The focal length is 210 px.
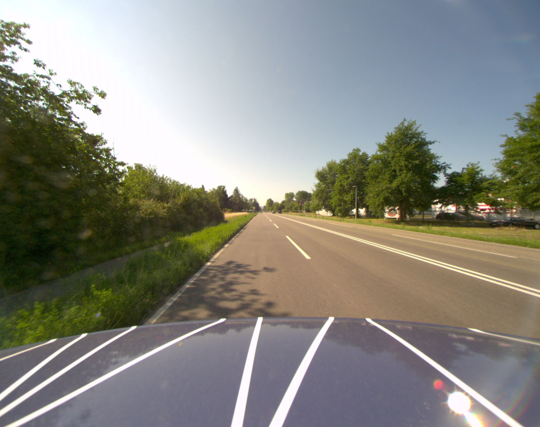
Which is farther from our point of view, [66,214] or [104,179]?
[104,179]

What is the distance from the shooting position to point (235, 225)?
16.7 metres

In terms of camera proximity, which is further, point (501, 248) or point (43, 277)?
point (501, 248)

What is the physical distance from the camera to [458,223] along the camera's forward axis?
3097 centimetres

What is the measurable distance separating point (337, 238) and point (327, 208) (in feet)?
158

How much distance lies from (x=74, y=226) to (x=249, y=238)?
8.19 meters

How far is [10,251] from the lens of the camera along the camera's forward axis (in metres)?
4.89

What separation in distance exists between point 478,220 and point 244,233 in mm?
34899

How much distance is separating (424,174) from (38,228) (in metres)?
34.4

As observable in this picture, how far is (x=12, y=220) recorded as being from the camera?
4.94 meters

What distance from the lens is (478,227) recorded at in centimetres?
2698

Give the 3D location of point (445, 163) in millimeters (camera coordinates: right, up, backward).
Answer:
(24049, 6861, -30063)

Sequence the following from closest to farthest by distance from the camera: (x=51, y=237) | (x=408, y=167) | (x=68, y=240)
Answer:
1. (x=51, y=237)
2. (x=68, y=240)
3. (x=408, y=167)

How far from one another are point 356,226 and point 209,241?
659 inches

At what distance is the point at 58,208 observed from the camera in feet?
18.9

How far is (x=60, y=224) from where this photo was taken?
239 inches

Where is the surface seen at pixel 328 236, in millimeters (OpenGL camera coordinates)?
(3467, -1374, -12804)

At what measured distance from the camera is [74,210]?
6.63 meters

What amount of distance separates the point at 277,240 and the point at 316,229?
21.8ft

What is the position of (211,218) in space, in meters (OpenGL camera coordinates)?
(-7.41, -0.66, -25.94)

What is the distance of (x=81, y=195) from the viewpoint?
6.88 metres

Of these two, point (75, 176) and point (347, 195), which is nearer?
point (75, 176)

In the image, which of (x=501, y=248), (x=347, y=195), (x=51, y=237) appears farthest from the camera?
(x=347, y=195)
